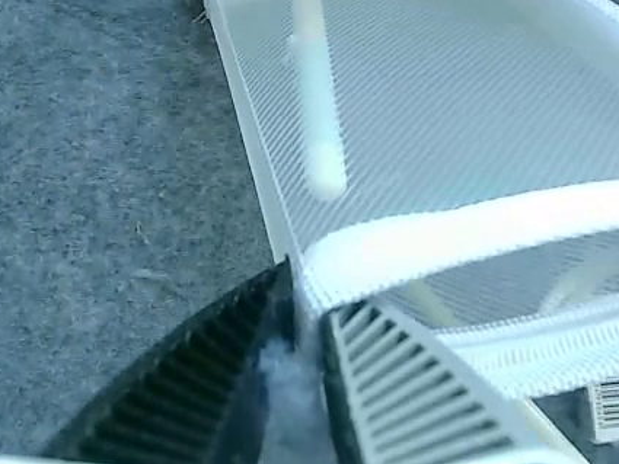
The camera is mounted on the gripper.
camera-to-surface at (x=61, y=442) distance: 8.4cm
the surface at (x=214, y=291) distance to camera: 27.8cm
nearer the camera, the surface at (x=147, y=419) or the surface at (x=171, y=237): The surface at (x=147, y=419)
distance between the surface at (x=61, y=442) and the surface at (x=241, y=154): 20.5cm
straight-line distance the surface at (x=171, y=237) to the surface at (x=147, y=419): 19.2cm
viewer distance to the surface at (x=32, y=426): 27.5cm
